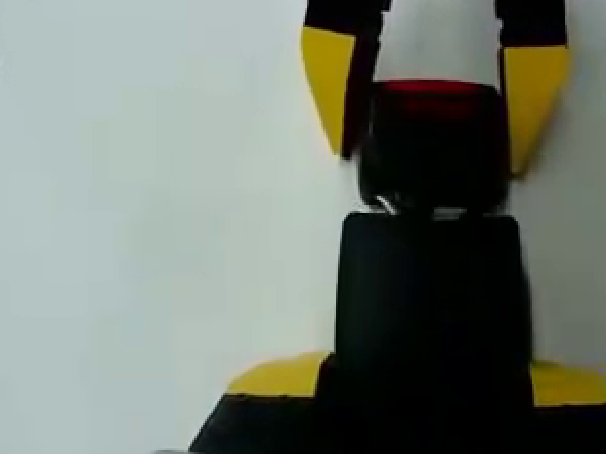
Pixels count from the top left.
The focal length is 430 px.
Tell me how far into the scene pixel (553, 64) sits, measured from the camera. 11.3 cm
Camera distance of pixel (58, 285)? 17.5 cm
How much is the distance from pixel (539, 244) to pixel (72, 287)? 19.1 cm
Estimate the distance from the camera to pixel (177, 262). 16.6 cm
Please report how much more distance separates the camera from pixel (130, 68) than from pixel (539, 244). 9.1 cm
How far does the camera sit from pixel (72, 287)? 17.3 cm
How far does the camera sit from pixel (390, 252)? 11.5 cm
What's the spatial distance between pixel (553, 64) and pixel (130, 68)? 21.8 cm
